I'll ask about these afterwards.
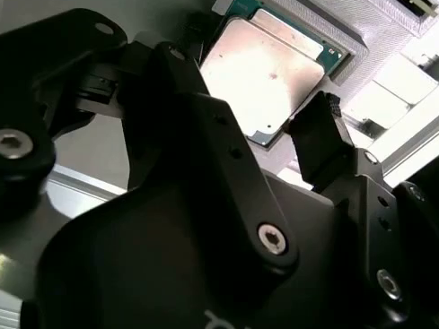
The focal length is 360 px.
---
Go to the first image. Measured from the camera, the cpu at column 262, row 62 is 0.133 m away.
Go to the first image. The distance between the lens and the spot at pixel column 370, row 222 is 0.090 m.
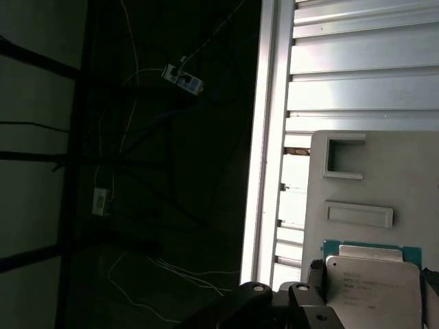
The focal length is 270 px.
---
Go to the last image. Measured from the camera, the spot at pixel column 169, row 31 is 1.125 m away.
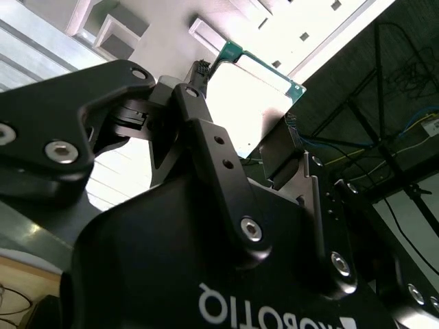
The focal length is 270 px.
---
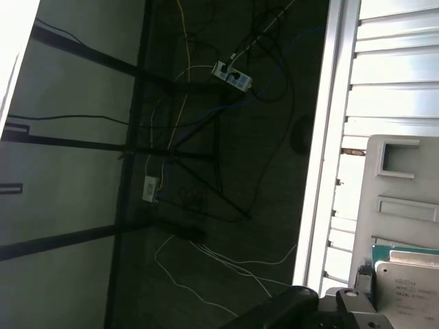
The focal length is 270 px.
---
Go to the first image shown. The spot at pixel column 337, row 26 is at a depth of 0.125 m.
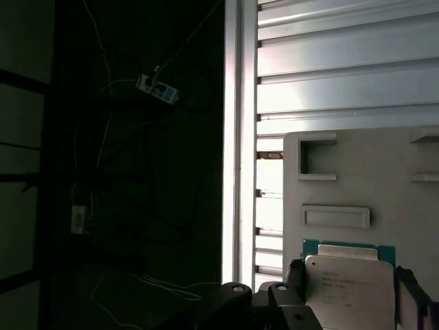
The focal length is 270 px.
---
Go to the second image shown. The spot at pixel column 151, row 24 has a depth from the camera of 1.162 m.
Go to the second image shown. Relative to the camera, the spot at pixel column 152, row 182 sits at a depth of 1.102 m.
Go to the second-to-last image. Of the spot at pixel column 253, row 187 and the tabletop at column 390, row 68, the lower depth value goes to the tabletop at column 390, row 68.
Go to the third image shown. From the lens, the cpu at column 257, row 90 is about 0.142 m away.
